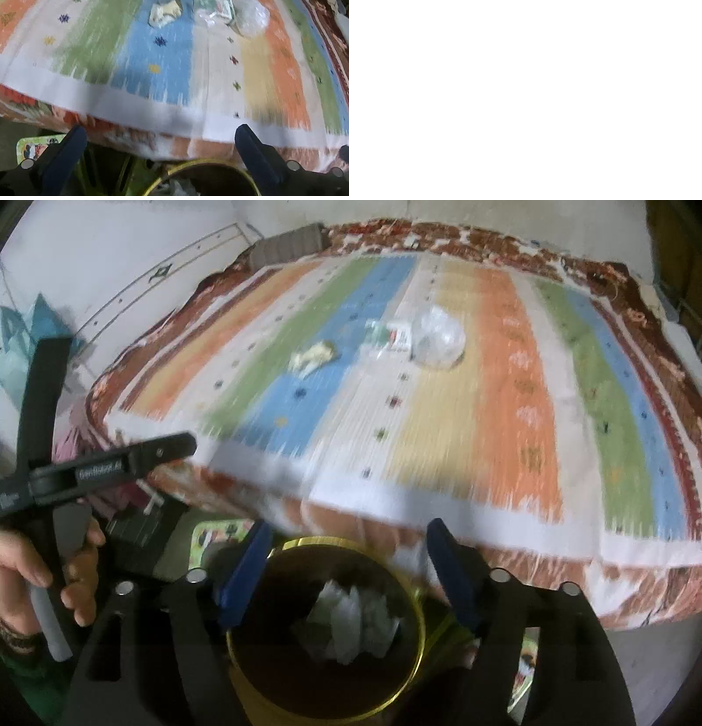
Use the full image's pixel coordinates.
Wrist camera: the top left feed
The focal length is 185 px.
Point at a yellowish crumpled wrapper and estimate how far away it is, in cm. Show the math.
Pixel: (165, 12)
Edge pixels: (162, 2), (167, 24)
Span in the image = sqrt((167 - 162)^2 + (24 - 2)^2) = 23 px
Actual span ≈ 4.2 cm
Depth = focal length * actual span / span in the image = 185 * 4.2 / 23 = 33.8 cm
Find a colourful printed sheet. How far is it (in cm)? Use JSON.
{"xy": [132, 12], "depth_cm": 34.4}
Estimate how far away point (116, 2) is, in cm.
35.2
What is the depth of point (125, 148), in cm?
28.2
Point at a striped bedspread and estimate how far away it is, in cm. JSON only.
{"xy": [103, 22], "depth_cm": 31.8}
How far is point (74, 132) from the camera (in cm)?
9.7
